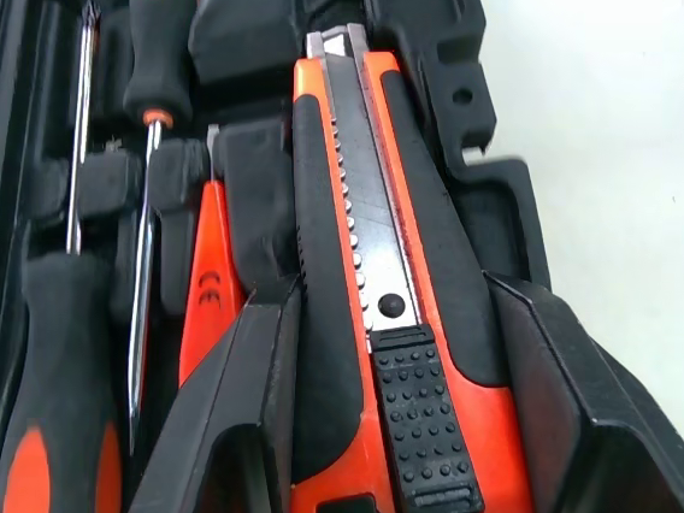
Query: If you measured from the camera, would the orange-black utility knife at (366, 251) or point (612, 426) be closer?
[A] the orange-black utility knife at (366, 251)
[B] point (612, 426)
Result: B
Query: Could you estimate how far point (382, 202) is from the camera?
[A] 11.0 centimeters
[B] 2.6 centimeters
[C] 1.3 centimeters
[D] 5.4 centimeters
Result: A
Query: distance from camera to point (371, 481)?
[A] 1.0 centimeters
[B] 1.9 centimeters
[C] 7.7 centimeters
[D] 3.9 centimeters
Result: C
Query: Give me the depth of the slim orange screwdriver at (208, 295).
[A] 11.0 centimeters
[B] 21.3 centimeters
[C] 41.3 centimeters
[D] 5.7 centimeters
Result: A
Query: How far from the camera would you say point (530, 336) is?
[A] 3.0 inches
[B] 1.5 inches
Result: A
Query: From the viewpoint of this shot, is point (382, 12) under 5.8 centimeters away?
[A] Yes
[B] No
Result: B
